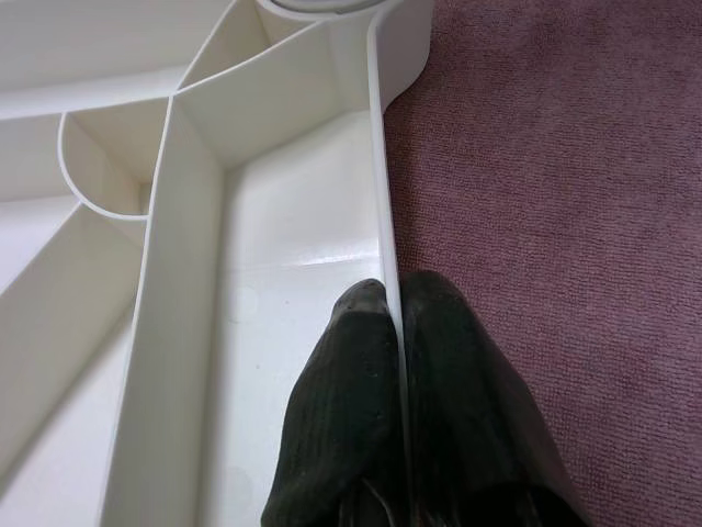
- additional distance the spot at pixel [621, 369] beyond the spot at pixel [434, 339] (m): 0.06
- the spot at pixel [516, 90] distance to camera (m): 0.18
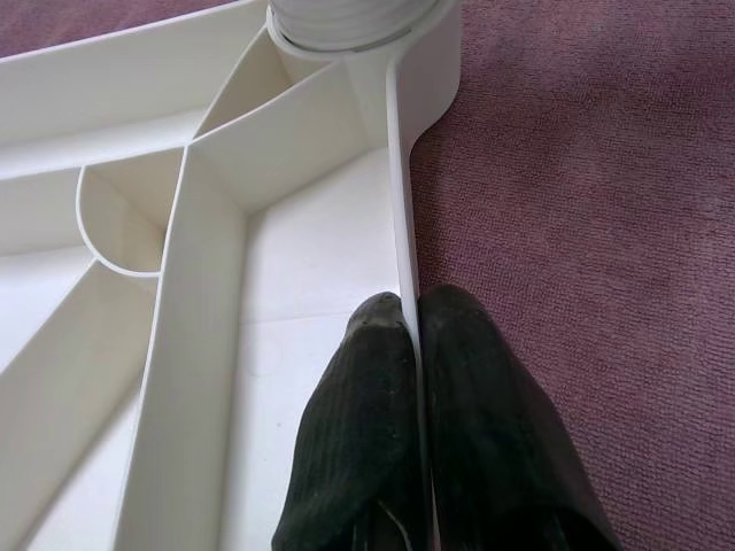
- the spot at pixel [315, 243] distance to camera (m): 0.15
